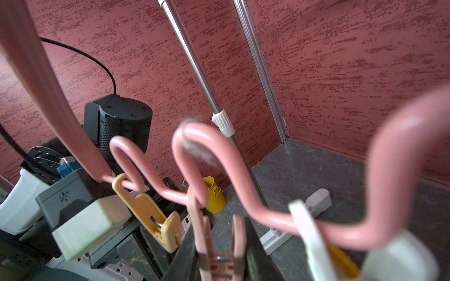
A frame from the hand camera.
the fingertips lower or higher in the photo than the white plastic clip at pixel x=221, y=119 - lower
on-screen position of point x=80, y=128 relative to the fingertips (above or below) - above
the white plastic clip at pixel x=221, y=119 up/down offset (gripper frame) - 2.1 centimeters down
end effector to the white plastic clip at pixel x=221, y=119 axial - 22.9 centimeters
